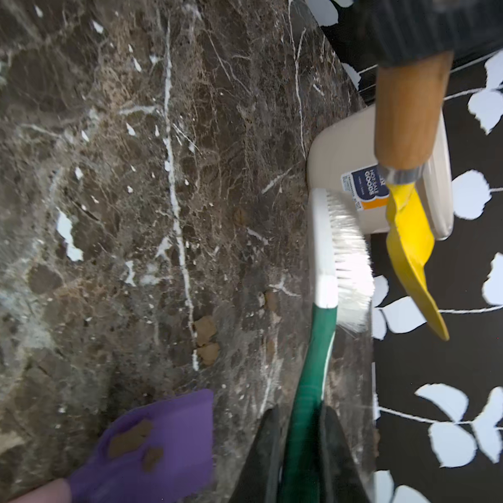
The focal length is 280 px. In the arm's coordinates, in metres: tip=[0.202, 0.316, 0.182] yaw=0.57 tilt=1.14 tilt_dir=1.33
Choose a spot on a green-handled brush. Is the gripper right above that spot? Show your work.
Green-handled brush: pixel (341, 263)
Where the gripper would land: (79, 371)
Offset right in the image ≈ 0.033 m
Offset up in the image ≈ 0.055 m
Image right, in the arm's axes = (cos(yaw), sin(yaw)) = (cos(0.57), sin(0.57)) = (0.842, 0.540)
Image up, in the arm's axes = (-sin(yaw), cos(yaw)) = (-0.540, 0.842)
Move = offset right × image right + offset up × image up = 0.033 × (0.842, 0.540) + 0.055 × (-0.540, 0.842) = (-0.002, 0.064) m
Target = tip + move = (0.202, 0.316) + (-0.002, 0.064) = (0.200, 0.380) m
Distance to move = √((-0.002)² + 0.064²) = 0.064 m
Lined up (within 0.02 m)? 0.064 ≥ 0.02, so no
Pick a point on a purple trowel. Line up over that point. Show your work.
Purple trowel: pixel (149, 463)
Where the gripper would land: (79, 371)
Offset right in the image ≈ 0.049 m
Offset up in the image ≈ -0.064 m
Image right, in the arm's axes = (cos(yaw), sin(yaw)) = (cos(0.57), sin(0.57)) = (0.842, 0.540)
Image up, in the arm's axes = (-sin(yaw), cos(yaw)) = (-0.540, 0.842)
Move = offset right × image right + offset up × image up = 0.049 × (0.842, 0.540) + (-0.064) × (-0.540, 0.842) = (0.076, -0.027) m
Target = tip + move = (0.202, 0.316) + (0.076, -0.027) = (0.278, 0.289) m
Distance to move = √(0.076² + (-0.027)²) = 0.081 m
Lined up to begin with (within 0.02 m)? 0.081 ≥ 0.02, so no
